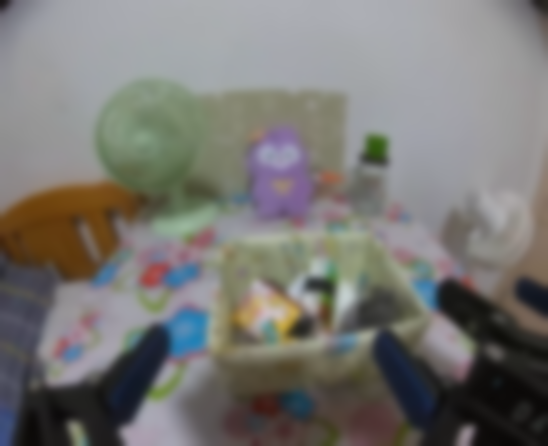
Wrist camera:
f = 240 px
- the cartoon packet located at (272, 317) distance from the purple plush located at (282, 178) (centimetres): 35.8
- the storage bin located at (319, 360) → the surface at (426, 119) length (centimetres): 71.7
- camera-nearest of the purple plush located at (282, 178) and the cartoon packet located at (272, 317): cartoon packet
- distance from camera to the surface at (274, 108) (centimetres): 56.0
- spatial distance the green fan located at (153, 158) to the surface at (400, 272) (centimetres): 40.1
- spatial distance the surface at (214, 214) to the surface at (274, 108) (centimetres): 29.7
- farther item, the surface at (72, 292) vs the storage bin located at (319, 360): surface at (72, 292)
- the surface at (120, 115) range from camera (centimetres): 32.8
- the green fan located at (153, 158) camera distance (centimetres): 37.1
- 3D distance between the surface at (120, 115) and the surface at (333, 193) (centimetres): 50.1
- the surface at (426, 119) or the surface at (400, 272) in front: surface at (400, 272)
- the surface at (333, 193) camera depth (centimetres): 60.0
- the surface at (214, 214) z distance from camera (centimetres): 55.2
